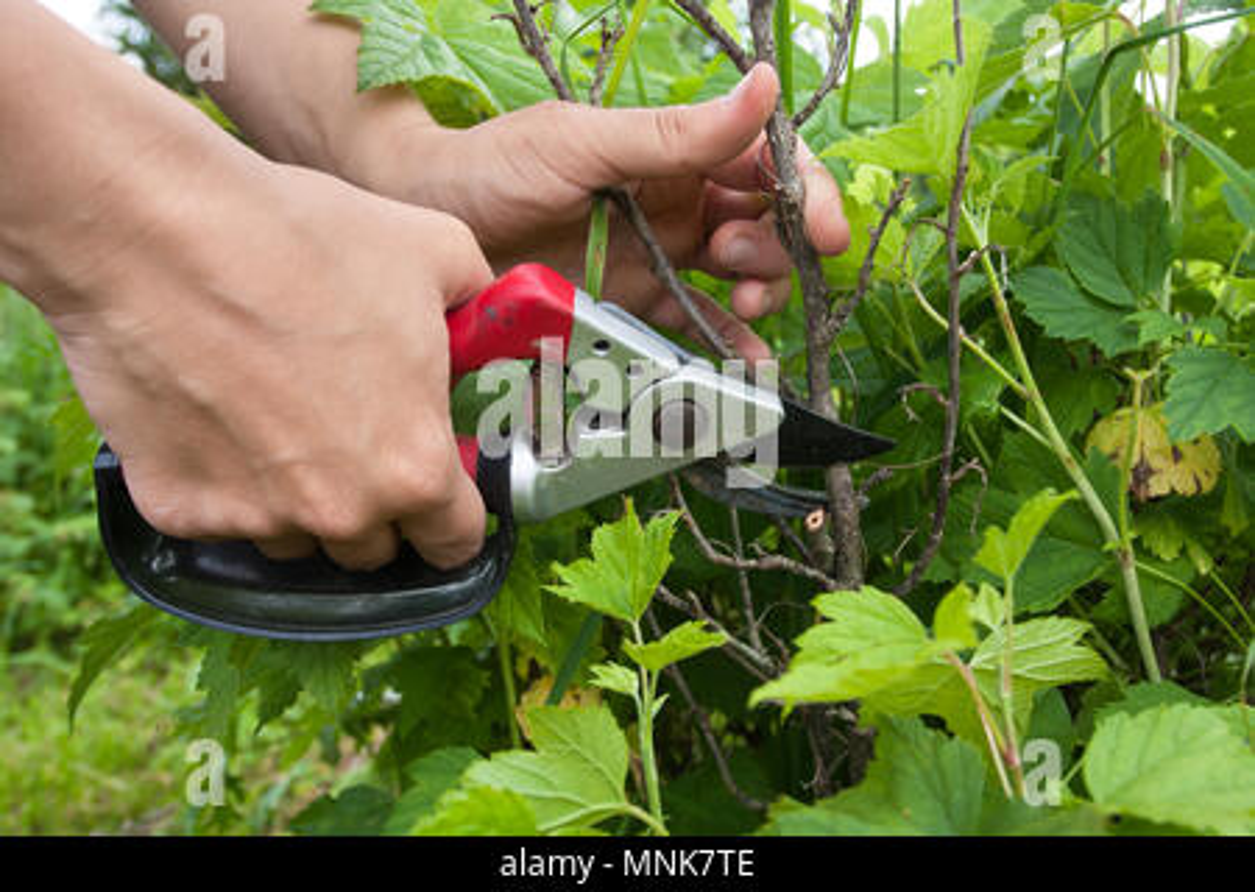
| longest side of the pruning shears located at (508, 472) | 21.1 centimeters |
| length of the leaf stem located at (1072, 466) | 12.6 centimeters |
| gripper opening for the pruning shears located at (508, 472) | 7.3 centimeters |
